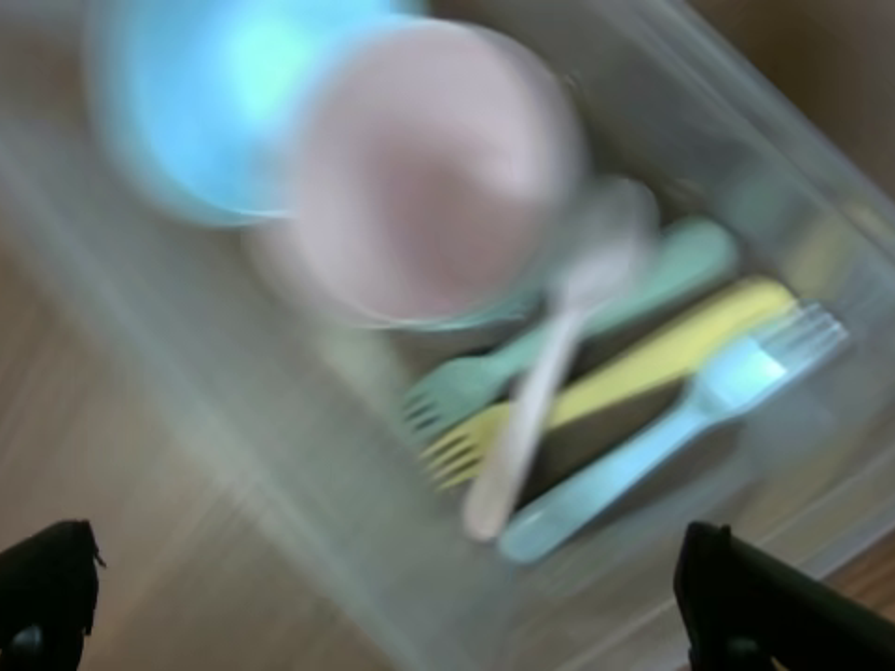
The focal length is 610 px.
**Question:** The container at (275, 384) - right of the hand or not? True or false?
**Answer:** False

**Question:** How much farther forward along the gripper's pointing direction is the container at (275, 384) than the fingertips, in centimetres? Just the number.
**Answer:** 18.2

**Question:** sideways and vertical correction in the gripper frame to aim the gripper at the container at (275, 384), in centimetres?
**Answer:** left 5.6; down 7.8

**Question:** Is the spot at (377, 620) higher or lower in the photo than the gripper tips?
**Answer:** Lower

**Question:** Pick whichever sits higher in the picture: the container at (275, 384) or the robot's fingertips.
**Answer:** The container at (275, 384)

